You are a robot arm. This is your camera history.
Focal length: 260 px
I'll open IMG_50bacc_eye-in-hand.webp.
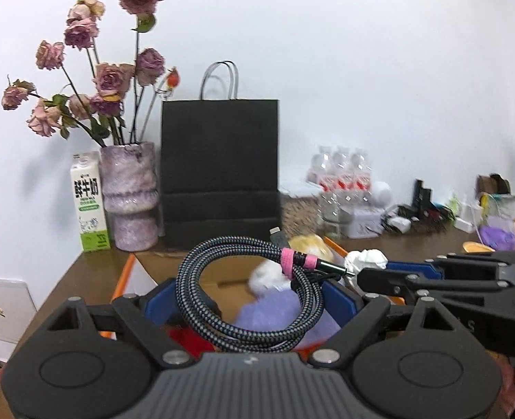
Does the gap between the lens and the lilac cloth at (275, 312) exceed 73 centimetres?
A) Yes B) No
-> B
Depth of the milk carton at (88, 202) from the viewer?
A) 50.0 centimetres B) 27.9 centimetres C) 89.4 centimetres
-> A
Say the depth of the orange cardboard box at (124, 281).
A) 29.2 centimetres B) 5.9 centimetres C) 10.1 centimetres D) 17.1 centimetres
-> A
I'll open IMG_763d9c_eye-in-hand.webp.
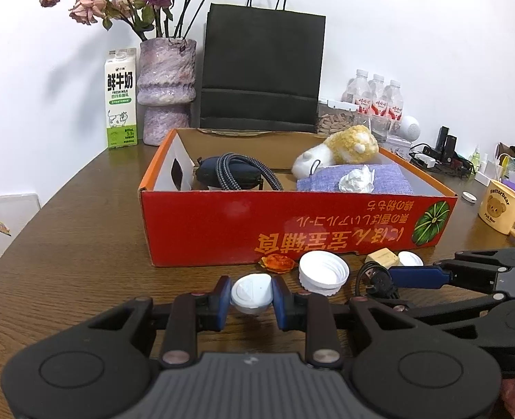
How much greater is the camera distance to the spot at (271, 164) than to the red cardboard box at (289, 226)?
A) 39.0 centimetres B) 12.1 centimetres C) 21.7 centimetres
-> C
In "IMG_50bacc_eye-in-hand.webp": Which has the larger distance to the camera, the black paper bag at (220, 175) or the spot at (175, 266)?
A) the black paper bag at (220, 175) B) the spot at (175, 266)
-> A
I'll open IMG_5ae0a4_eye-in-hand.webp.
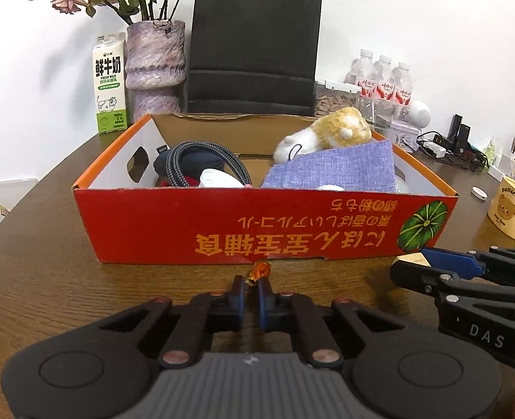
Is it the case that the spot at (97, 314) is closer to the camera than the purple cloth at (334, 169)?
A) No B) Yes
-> B
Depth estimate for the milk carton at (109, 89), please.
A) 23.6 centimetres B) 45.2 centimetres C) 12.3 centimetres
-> B
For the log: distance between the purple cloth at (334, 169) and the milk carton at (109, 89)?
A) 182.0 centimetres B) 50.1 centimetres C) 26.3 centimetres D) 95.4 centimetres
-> B
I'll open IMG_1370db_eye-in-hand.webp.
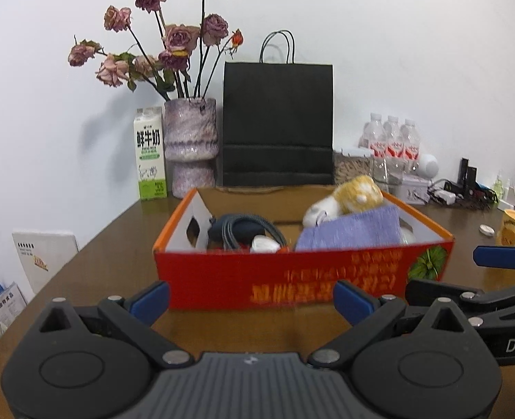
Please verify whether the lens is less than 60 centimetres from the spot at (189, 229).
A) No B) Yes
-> B
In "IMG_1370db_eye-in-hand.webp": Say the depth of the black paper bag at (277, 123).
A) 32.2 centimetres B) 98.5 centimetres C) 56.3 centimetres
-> C
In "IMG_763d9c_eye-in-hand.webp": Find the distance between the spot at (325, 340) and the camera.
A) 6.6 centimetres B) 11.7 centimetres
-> A
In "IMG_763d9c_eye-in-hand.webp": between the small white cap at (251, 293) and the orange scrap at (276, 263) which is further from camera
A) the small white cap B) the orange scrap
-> B
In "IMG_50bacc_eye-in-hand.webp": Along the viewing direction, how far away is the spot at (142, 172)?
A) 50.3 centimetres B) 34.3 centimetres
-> A
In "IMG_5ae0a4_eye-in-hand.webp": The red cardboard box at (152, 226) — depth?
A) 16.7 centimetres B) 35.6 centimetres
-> A
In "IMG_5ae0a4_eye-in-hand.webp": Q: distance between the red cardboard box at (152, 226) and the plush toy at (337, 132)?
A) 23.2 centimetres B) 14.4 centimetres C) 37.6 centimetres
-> A
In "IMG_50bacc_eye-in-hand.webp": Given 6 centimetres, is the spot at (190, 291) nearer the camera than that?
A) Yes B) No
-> B
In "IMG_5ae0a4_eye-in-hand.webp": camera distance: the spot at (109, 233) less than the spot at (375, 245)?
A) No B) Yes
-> B
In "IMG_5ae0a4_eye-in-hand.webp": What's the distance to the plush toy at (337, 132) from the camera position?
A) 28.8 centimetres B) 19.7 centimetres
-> A
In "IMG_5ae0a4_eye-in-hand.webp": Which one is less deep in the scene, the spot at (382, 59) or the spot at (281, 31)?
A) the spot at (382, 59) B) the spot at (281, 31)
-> B
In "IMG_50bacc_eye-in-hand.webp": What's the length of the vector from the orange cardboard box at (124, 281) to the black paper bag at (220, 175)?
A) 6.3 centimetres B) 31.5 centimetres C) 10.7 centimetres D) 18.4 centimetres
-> B
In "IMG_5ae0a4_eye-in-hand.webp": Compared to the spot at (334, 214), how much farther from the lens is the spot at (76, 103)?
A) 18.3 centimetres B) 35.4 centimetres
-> B
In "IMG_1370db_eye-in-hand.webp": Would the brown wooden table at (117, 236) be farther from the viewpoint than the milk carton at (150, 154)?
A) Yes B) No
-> B
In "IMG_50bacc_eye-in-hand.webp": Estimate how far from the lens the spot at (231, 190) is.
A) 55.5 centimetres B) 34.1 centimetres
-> A
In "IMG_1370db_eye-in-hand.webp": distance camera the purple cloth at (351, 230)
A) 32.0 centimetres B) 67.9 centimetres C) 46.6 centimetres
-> A
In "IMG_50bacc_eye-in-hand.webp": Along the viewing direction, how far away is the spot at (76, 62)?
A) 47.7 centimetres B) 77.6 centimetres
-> A
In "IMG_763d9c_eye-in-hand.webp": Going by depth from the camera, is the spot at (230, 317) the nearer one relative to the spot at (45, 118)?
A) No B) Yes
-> B
